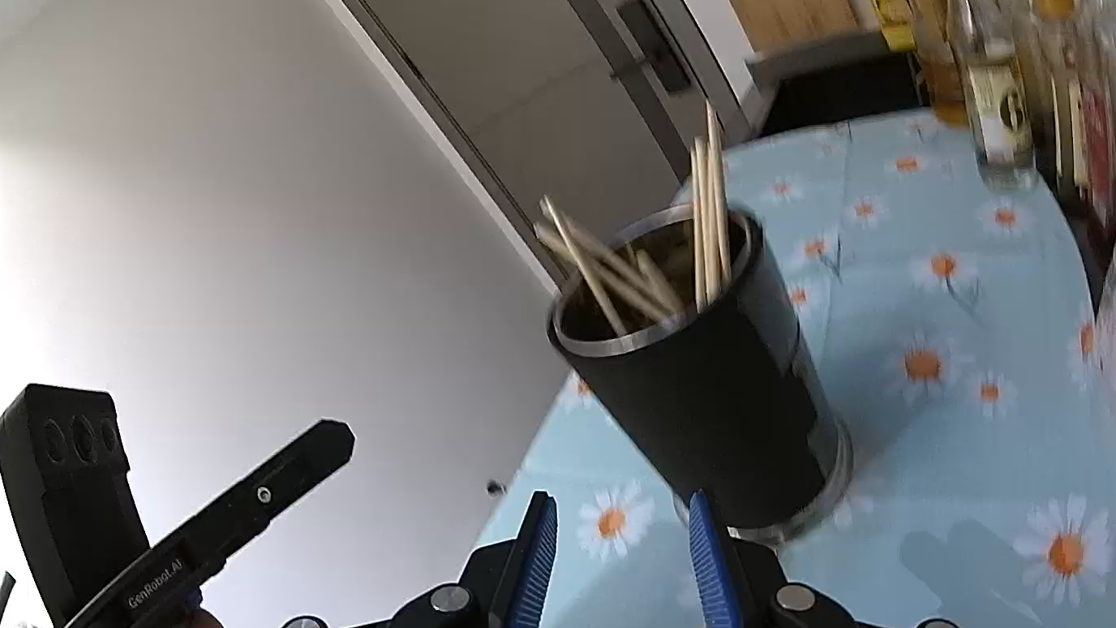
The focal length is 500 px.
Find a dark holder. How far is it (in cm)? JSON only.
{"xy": [716, 392], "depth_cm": 19.8}
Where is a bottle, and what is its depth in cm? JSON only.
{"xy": [978, 33], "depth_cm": 25.4}
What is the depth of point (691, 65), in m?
1.038
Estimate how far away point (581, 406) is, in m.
0.452
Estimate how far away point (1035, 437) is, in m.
0.209
